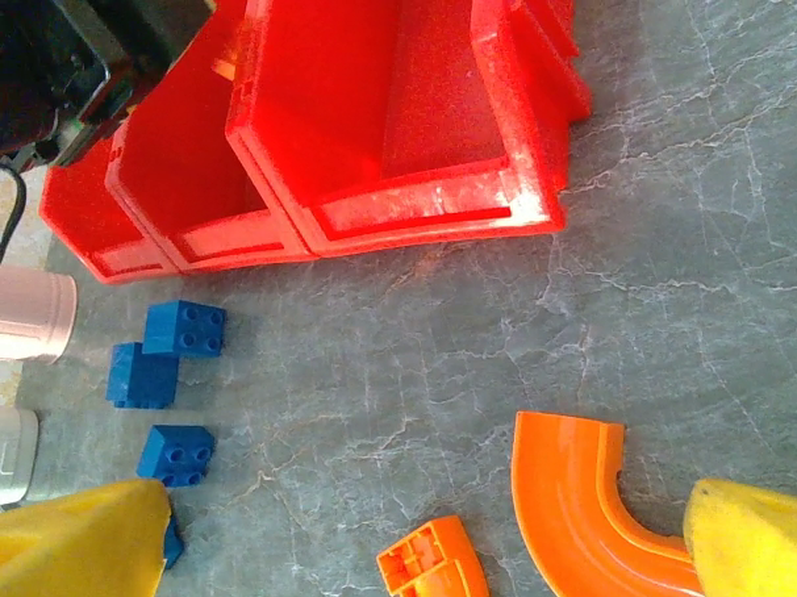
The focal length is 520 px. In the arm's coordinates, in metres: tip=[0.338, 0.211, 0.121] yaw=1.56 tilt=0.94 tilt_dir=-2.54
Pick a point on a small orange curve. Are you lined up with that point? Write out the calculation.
Small orange curve: at (430, 568)
Going straight down, the gripper lands at: (600, 481)
Gap right in the image ≈ -0.068 m
Gap up in the image ≈ -0.033 m
Image right, in the arm's axes = (cos(yaw), sin(yaw)) = (cos(1.56), sin(1.56)) = (0.011, 1.000)
Image up, in the arm's axes = (-sin(yaw), cos(yaw)) = (-1.000, 0.011)
Move = gap right × image right + gap up × image up = -0.068 × (0.011, 1.000) + (-0.033) × (-1.000, 0.011) = (0.032, -0.068) m
New position = tip + move = (0.338, 0.211) + (0.032, -0.068) = (0.370, 0.143) m
Distance to move = √(0.032² + (-0.068)²) = 0.075 m
Lined up (within 0.02 m)? 0.075 ≥ 0.02, so no
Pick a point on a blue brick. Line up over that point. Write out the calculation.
Blue brick: at (182, 329)
Going straight down, the gripper lands at: (600, 481)
Gap right in the image ≈ -0.240 m
Gap up in the image ≈ 0.080 m
Image right, in the arm's axes = (cos(yaw), sin(yaw)) = (cos(1.56), sin(1.56)) = (0.011, 1.000)
Image up, in the arm's axes = (-sin(yaw), cos(yaw)) = (-1.000, 0.011)
Move = gap right × image right + gap up × image up = -0.240 × (0.011, 1.000) + 0.080 × (-1.000, 0.011) = (-0.083, -0.239) m
New position = tip + move = (0.338, 0.211) + (-0.083, -0.239) = (0.255, -0.028) m
Distance to move = √((-0.083)² + (-0.239)²) = 0.253 m
Already lined up (within 0.02 m)? 0.253 ≥ 0.02, so no
